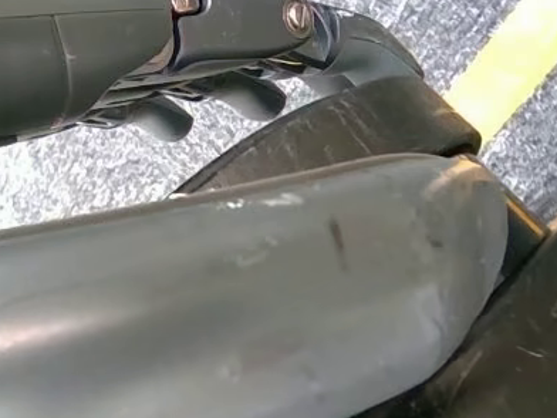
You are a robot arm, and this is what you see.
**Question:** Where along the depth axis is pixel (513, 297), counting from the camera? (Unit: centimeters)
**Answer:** roughly 10.4 cm

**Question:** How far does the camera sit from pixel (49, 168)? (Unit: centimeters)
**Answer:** roughly 124.6 cm

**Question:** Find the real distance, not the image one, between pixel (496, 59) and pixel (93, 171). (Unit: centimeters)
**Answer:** roughly 75.4 cm

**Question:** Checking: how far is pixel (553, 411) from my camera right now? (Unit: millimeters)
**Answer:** roughly 92 mm

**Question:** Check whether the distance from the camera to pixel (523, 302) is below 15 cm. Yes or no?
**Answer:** yes

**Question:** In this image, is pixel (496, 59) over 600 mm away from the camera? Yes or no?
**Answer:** yes

